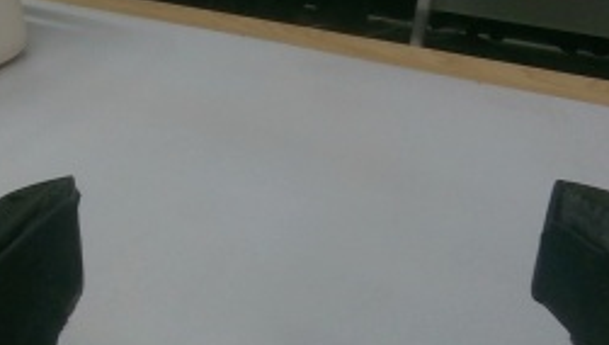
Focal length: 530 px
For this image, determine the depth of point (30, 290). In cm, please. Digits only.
7.0

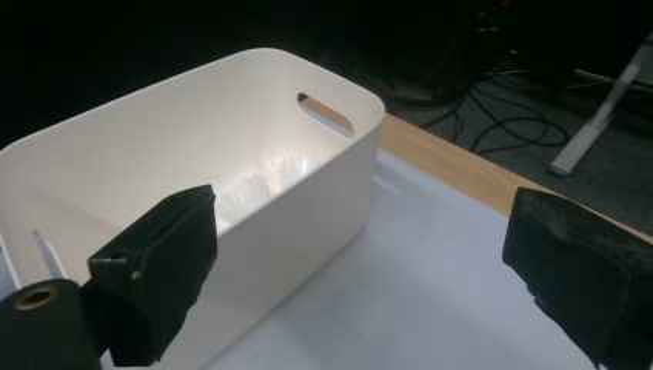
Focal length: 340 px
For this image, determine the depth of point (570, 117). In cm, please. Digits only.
151.4

